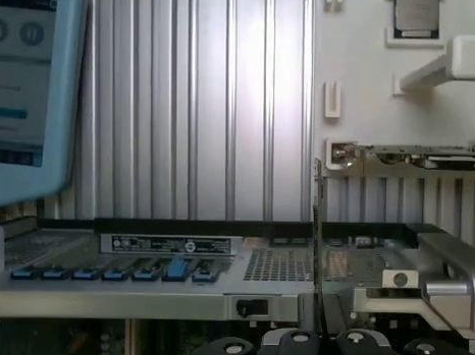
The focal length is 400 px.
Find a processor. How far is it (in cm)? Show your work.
Location: (415, 12)
Endpoints: (393, 12), (438, 12)
Size in pixels = 438 − 393 = 45 px
Actual size ≈ 4.4 cm
Depth = focal length × actual size ÷ size in pixels = 400 × 4.4 ÷ 45 = 39.1 cm
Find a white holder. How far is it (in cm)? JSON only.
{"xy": [362, 60], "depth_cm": 40.5}
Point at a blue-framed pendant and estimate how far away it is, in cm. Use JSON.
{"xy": [10, 71], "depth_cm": 38.3}
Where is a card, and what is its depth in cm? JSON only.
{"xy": [433, 159], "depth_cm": 33.8}
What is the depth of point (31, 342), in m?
0.304
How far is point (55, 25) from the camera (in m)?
0.378
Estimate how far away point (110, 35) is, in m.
0.415
